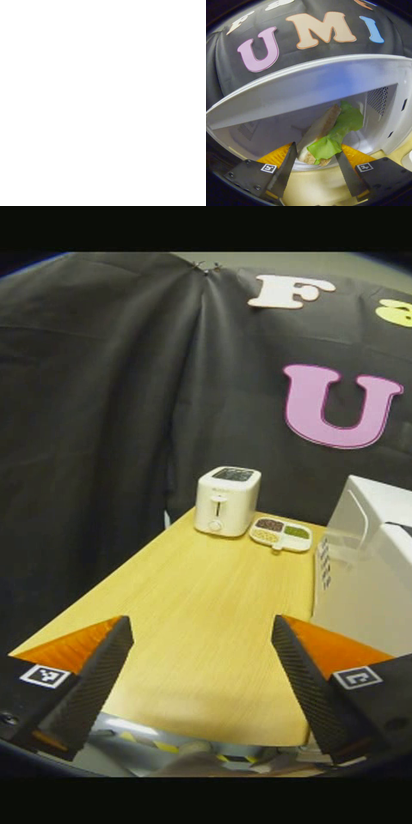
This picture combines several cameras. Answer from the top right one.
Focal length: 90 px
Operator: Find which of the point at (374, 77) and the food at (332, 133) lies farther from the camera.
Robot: the food at (332, 133)
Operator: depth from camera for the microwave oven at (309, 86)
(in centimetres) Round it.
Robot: 6 cm
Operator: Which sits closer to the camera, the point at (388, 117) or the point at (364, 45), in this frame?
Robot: the point at (388, 117)
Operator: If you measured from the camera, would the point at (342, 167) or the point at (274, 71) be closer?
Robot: the point at (342, 167)
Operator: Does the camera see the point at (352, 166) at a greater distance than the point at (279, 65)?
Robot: no
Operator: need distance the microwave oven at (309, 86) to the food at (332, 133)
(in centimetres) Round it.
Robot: 8 cm
